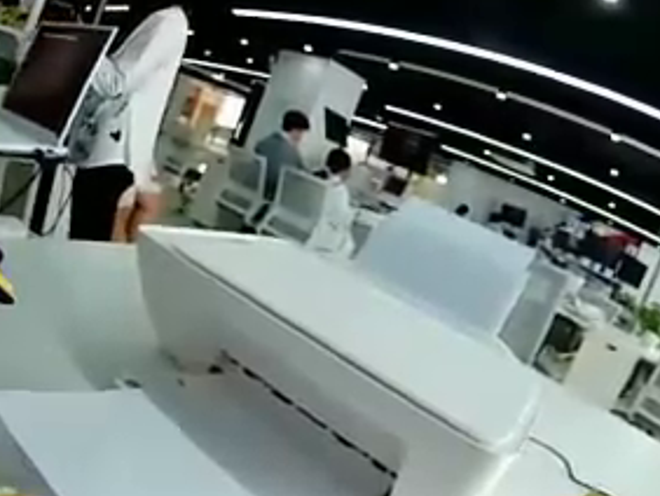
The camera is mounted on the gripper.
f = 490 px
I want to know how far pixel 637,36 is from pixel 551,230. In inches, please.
Close to 80.7 inches.
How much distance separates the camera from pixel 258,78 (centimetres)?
Looks like 443.9 centimetres.
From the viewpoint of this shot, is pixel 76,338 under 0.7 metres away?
Yes
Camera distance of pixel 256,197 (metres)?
Approximately 3.235 metres.
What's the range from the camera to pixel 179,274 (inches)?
The depth is 19.0 inches.
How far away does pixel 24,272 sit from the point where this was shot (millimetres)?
It's 629 millimetres away.
